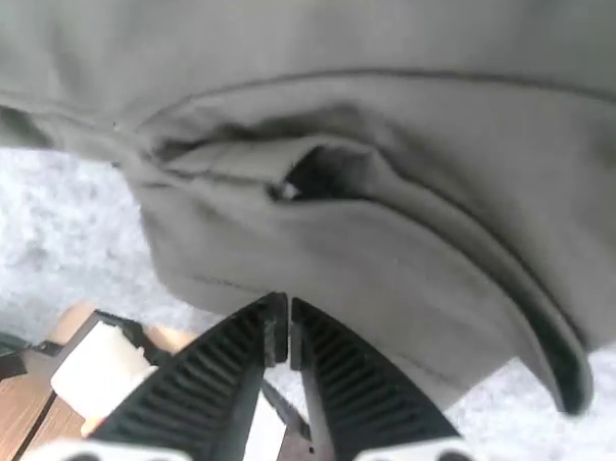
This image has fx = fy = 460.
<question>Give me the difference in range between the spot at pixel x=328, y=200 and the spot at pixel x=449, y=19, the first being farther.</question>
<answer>Approximately 23 millimeters</answer>
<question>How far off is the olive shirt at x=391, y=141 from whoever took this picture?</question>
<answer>Approximately 101 millimeters</answer>
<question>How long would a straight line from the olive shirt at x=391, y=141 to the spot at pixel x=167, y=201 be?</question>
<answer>Approximately 63 millimeters</answer>
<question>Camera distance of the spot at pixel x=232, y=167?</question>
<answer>Approximately 109 millimeters</answer>
